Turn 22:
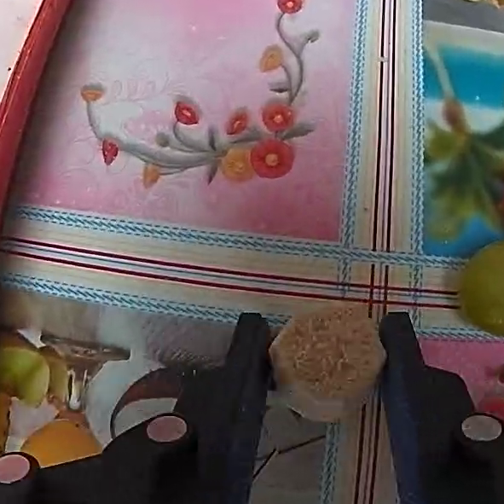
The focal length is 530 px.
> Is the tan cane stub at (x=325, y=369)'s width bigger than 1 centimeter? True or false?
true
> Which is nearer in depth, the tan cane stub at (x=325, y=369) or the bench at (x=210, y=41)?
It's the tan cane stub.
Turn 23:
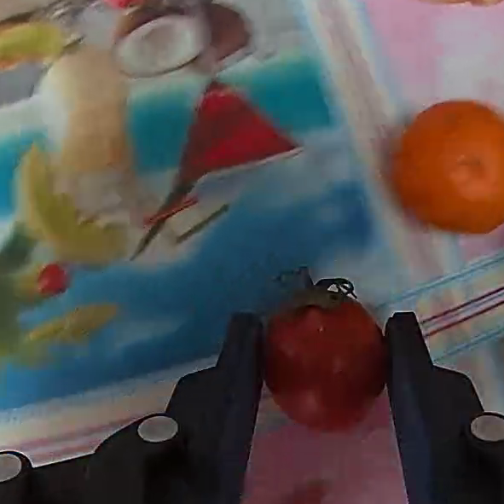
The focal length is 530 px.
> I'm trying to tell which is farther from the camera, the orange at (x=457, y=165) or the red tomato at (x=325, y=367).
Probably the orange.
